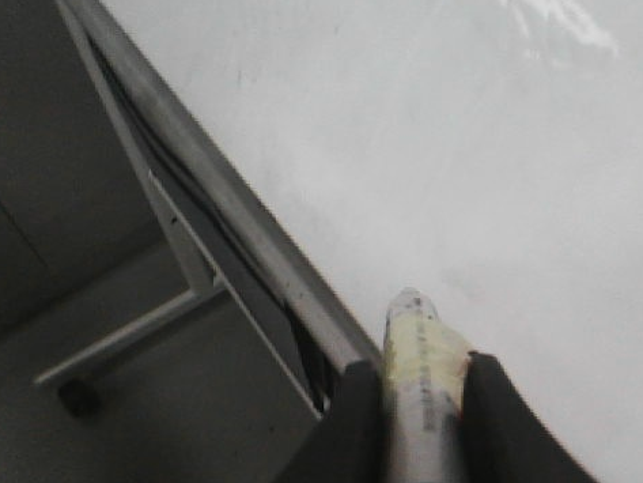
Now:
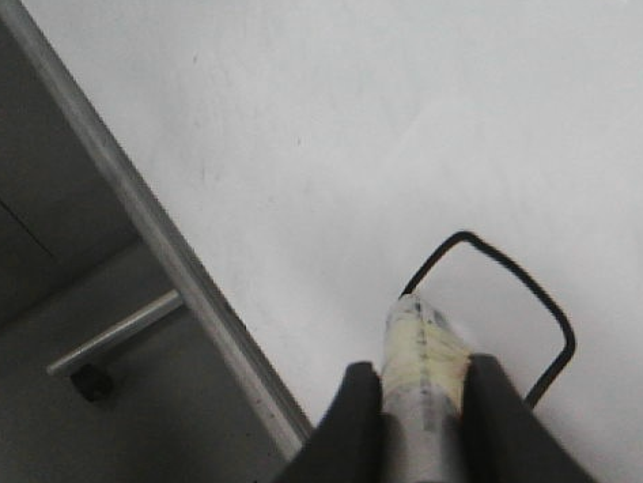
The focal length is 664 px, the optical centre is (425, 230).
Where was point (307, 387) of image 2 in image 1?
[336, 260]
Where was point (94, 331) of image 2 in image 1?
[83, 346]
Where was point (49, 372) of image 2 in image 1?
[36, 383]
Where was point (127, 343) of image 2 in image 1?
[116, 358]
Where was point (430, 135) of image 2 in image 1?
out of view
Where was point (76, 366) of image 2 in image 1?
[65, 378]
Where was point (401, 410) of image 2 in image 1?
moved
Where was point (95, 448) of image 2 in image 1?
[79, 463]
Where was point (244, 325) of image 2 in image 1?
[274, 218]
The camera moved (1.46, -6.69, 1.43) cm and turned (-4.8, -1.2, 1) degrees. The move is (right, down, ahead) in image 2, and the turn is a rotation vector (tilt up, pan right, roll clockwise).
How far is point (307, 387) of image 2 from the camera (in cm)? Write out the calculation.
Match in image 1: (336, 260)
Lens distortion: small
Corrected for the turn = (336, 260) rotated by (4.8, 1.2, -1) degrees = (350, 206)
Shift in y = 206 - 387 = -181 px
Pixels from centre = 206 - 230 = -24 px
Depth = (focal length * move down - pixels from centre * move ahead) / shift = (664 * (-6.69) - (-24) * 1.43) / (-181) = (-4442.16 - (-34.32)) / (-181) = -4407.84 / (-181) = 24.4 cm
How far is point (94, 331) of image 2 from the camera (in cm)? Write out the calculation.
Match in image 1: (83, 346)
Lens distortion: small
Corrected for the turn = (83, 346) rotated by (4.8, 1.2, -1) degrees = (106, 294)
Shift in y = 294 - 331 = -37 px
Pixels from centre = 294 - 230 = 64 px
Depth = (focal length * move down - pixels from centre * move ahead) / shift = (664 * (-6.69) - 64 * 1.43) / (-37) = (-4442.16 - 91.52) / (-37) = -4533.68 / (-37) = 122.5 cm
